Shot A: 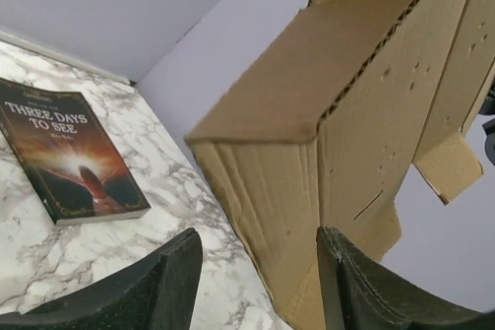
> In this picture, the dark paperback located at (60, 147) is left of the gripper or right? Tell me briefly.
Left.
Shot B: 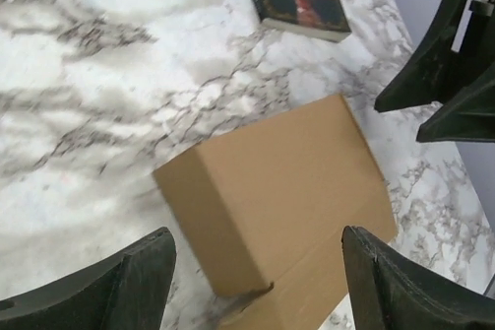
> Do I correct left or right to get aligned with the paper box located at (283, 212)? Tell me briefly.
Right, no doubt.
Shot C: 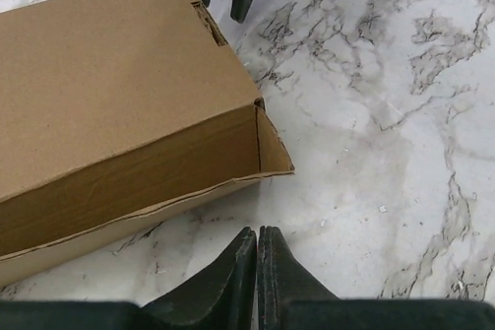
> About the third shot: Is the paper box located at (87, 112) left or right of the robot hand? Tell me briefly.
Pretty sure it's left.
